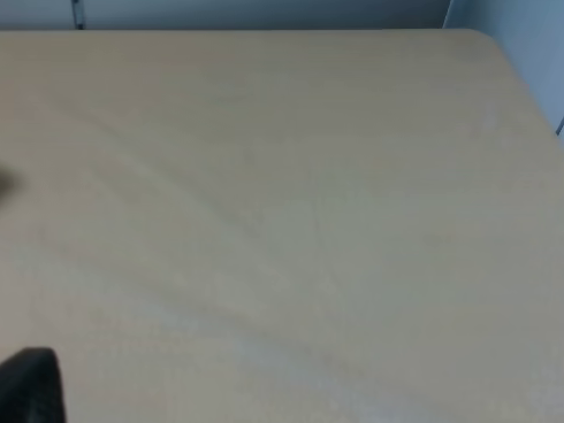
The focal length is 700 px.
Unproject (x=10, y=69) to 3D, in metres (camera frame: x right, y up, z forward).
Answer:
(-0.225, 0.118, 0.600)

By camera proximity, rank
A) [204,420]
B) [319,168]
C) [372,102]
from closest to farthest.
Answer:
[204,420], [319,168], [372,102]

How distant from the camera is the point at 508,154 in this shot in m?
0.579

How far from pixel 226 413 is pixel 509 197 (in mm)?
282

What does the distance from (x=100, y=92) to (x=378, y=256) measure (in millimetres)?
272

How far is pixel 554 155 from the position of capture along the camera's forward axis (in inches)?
22.93

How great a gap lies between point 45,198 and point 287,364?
213 mm

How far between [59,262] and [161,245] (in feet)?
0.217

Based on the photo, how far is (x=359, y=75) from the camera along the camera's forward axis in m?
0.637

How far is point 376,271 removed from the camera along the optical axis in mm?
483

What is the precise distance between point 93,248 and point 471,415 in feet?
0.869

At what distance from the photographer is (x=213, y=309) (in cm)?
45.2

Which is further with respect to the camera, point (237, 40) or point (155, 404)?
point (237, 40)

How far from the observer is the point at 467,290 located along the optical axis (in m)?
0.478

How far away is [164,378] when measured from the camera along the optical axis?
1.366 ft

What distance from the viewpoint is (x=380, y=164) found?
0.558 metres

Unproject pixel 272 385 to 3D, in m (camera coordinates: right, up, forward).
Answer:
(-0.006, -0.104, 0.418)

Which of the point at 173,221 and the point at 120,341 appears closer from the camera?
the point at 120,341

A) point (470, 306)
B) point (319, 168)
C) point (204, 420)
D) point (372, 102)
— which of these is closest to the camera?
point (204, 420)

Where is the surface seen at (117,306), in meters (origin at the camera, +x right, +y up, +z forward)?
(-0.103, -0.060, 0.448)

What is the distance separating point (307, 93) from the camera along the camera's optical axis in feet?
2.012

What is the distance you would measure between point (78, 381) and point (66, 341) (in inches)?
1.13

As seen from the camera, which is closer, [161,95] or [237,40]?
[161,95]
